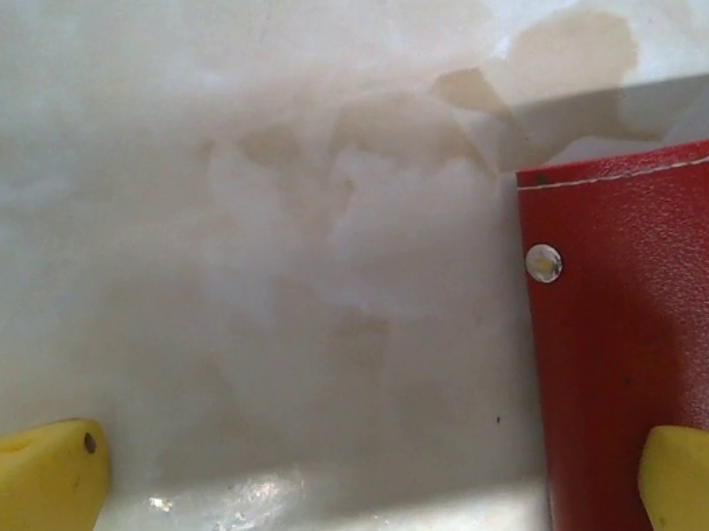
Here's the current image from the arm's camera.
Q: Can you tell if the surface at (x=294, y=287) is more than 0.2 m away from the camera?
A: no
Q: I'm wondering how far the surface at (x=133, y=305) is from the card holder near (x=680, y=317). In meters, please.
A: 0.093
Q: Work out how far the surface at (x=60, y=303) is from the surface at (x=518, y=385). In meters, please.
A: 0.085
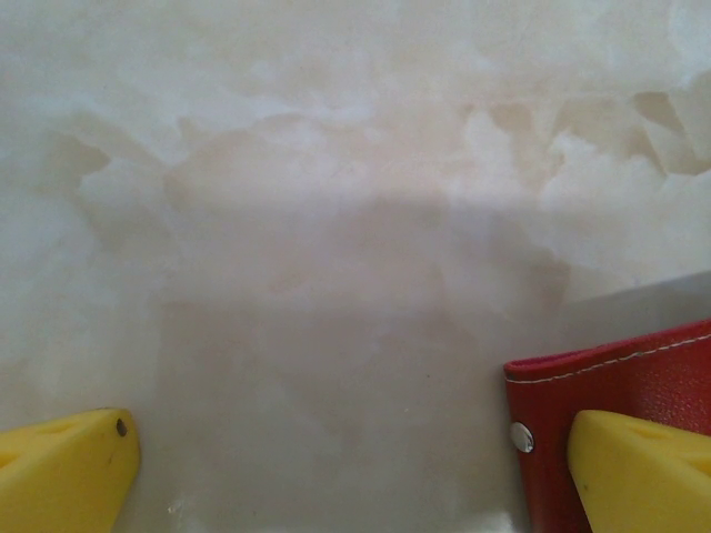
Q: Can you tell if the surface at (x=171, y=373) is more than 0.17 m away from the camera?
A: no
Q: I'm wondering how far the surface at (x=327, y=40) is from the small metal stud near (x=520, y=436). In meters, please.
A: 0.099
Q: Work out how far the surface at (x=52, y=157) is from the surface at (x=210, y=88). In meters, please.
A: 0.036
